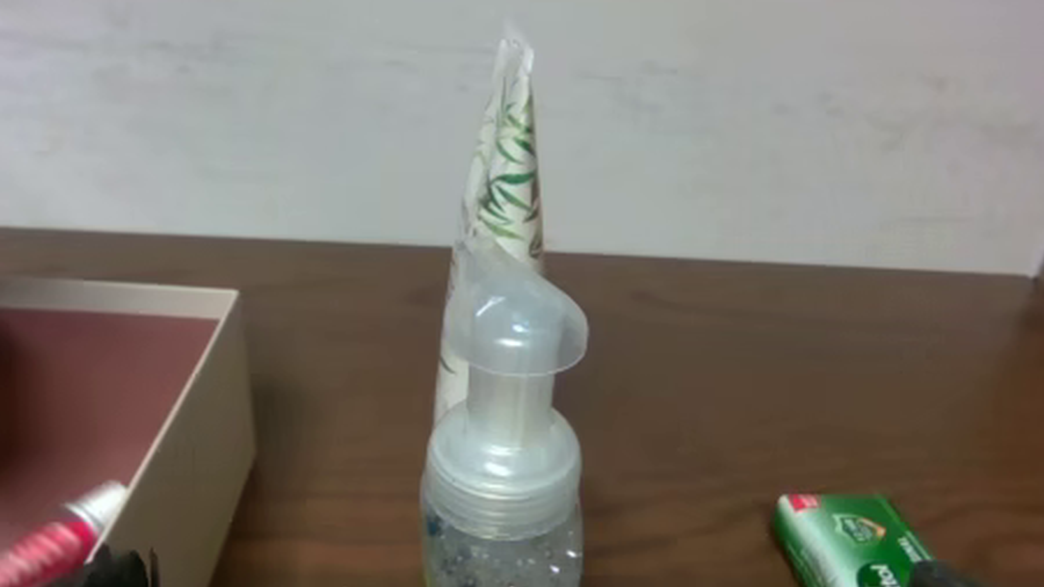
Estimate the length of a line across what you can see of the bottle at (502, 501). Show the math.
Actual size ≈ 4.0 cm
Edges: (422, 500), (576, 503)
Apparent size = √((576 - 422)² + (503 - 500)²) = 154 px
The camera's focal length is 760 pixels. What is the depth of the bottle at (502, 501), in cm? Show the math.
Distance from the camera = focal length × actual size / apparent size = 760 × 4.0 / 154 = 19.7 cm
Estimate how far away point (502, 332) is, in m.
0.171
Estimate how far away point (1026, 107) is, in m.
0.585
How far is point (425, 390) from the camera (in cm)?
44.0
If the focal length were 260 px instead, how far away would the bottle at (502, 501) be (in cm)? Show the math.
Distance from the camera = focal length × actual size / apparent size = 260 × 4.0 / 154 = 6.8 cm
